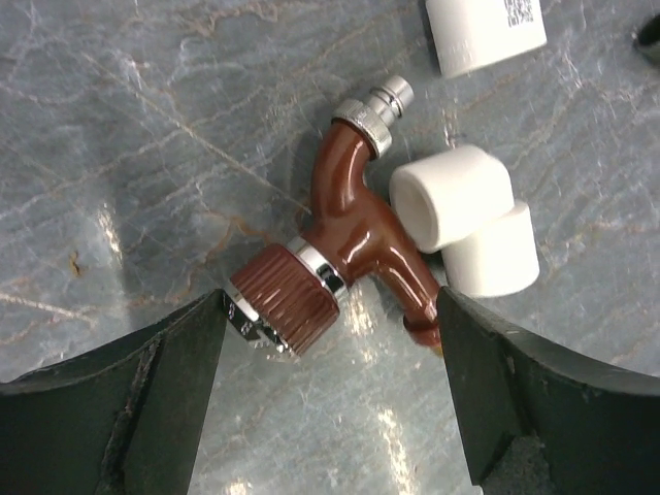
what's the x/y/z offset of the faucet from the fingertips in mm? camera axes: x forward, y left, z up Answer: (-18, 15, 3)
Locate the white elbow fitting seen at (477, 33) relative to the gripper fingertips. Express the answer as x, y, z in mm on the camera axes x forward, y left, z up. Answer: (-14, -49, 91)
